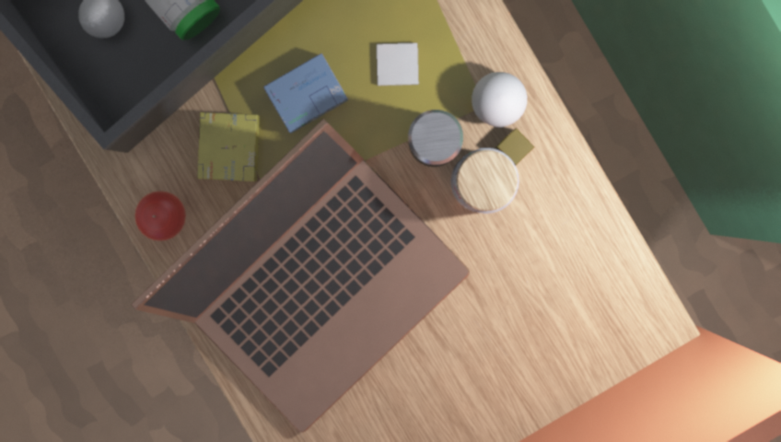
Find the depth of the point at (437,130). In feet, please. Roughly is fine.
Roughly 5 ft
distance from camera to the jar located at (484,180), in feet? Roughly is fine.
Roughly 5 ft
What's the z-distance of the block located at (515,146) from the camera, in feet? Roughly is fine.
Roughly 5 ft
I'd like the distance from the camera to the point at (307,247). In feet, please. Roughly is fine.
Roughly 5 ft
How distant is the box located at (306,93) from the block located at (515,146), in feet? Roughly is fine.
Roughly 1 ft
